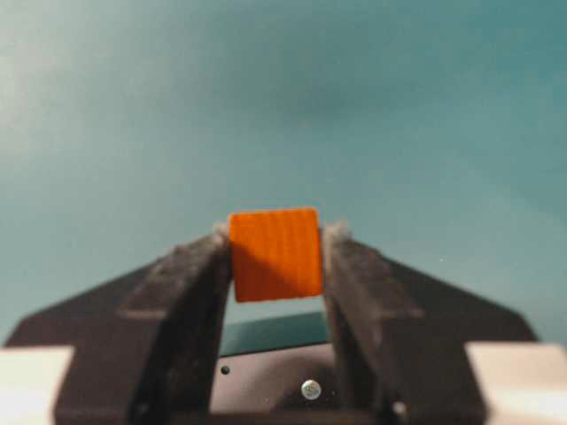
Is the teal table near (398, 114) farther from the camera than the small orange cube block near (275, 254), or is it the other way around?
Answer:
The teal table
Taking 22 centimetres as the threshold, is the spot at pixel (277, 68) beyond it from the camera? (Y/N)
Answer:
Y
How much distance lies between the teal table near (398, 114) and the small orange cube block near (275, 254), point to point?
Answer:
20.5 centimetres
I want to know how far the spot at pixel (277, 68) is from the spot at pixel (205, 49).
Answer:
4.4 centimetres
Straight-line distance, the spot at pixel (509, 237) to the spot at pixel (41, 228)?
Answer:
26.9 centimetres
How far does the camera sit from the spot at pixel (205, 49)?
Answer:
33.5 centimetres
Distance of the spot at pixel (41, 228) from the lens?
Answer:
33.7 centimetres
